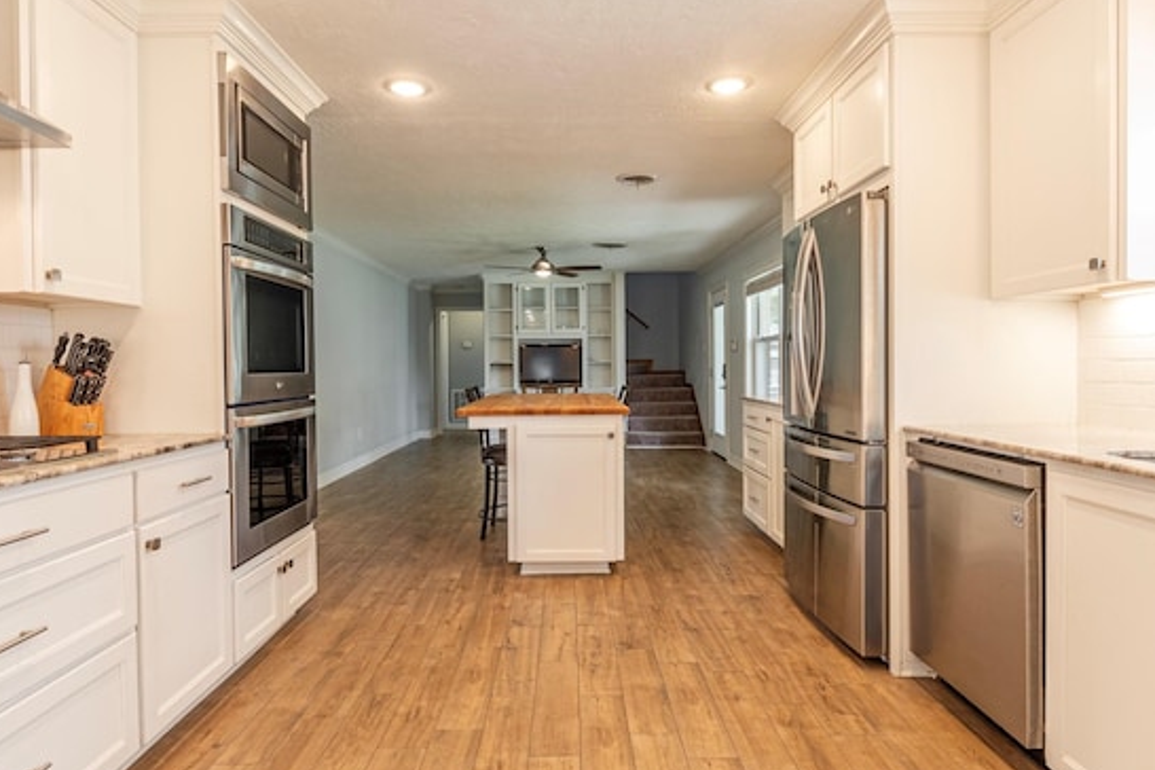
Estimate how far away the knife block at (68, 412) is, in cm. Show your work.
Edges: (61, 367), (61, 437)
Real size ≈ 22.5 cm
Size in the image = 437 - 367 = 70 px
Focal length ≈ 670 px
Depth = focal length × real size / size in the image = 670 × 22.5 / 70 = 215.4 cm
